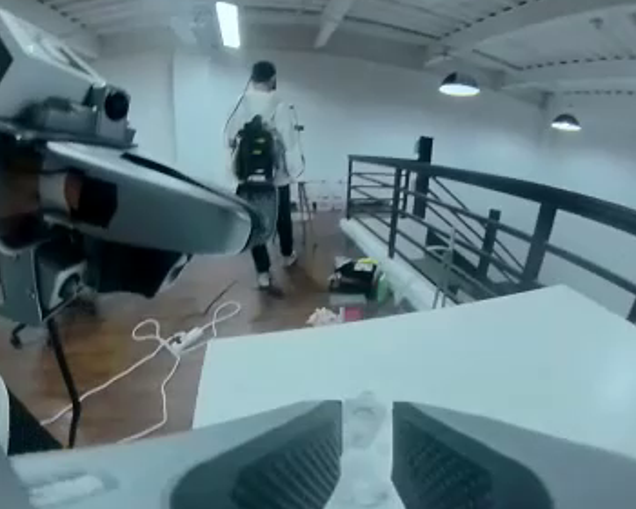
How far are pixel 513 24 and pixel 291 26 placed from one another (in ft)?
10.117

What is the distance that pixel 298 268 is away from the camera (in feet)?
8.581

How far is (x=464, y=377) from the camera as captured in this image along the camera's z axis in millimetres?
304

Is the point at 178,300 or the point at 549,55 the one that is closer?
the point at 178,300

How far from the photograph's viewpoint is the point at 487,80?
4236mm

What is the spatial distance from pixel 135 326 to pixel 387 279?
191.5 cm

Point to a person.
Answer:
(260, 171)

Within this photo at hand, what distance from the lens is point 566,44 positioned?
2.367m

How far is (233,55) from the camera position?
3680 mm

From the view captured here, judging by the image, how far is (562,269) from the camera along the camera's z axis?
4551 millimetres

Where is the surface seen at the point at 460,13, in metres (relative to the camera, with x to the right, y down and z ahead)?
(1.670, -3.134, 2.564)

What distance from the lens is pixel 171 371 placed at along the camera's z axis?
1.428 metres

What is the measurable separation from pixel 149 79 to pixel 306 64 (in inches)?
94.22

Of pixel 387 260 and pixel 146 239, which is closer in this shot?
pixel 146 239

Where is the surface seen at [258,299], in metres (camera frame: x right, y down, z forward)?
(-0.457, 0.338, 2.109)

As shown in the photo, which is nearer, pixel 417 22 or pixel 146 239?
pixel 146 239

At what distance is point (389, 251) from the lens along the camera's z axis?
2489 millimetres

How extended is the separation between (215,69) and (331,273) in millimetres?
3629
